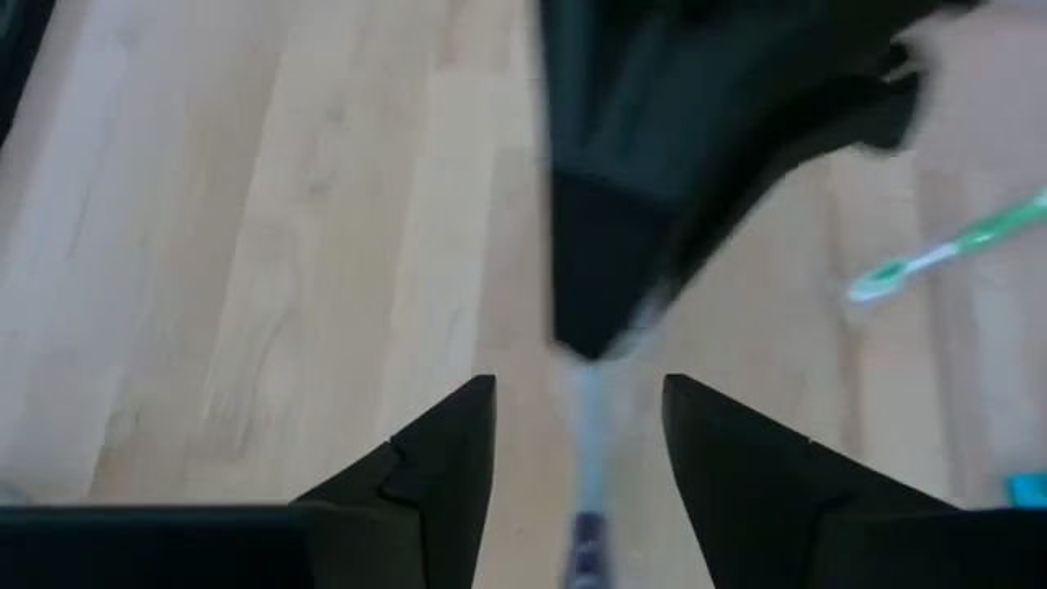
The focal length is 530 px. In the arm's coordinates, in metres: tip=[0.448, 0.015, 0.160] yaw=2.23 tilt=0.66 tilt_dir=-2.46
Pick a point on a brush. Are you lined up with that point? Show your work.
Brush: pixel (586, 442)
Spot straight below the gripper: (556, 438)
Error right in the image: about 0.014 m
Error up in the image: about -0.002 m
Image right, in the arm's axes = (cos(yaw), sin(yaw)) = (cos(2.23), sin(2.23)) = (-0.612, 0.790)
Image up, in the arm's axes = (-sin(yaw), cos(yaw)) = (-0.790, -0.612)
Move = error right * image right + error up * image up = 0.014 * (-0.612, 0.790) + (-0.002) * (-0.790, -0.612) = (-0.007, 0.012) m
Target = tip + move = (0.448, 0.015) + (-0.007, 0.012) = (0.441, 0.027) m
Distance to move = sqrt((-0.007)^2 + 0.012^2) = 0.014 m
Lined up (within 0.02 m)? 0.014 < 0.02, so yes
